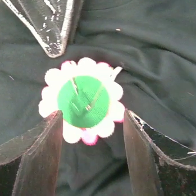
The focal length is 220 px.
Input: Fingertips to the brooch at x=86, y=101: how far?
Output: 2.6 cm
